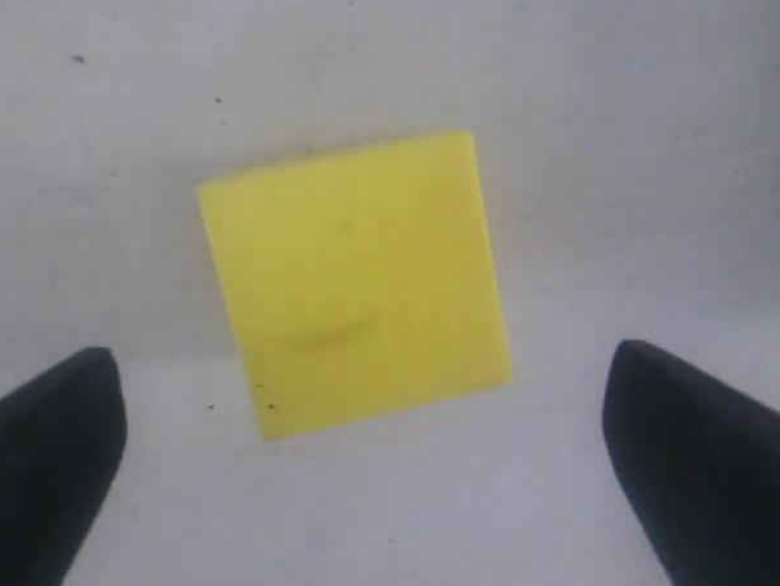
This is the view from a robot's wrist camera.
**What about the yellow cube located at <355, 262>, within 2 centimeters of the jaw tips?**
No.

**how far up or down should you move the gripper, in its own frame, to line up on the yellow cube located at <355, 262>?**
2.5 centimeters up.

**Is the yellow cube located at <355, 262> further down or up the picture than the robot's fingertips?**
Up.

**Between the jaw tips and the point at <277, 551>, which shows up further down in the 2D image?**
The point at <277, 551>.

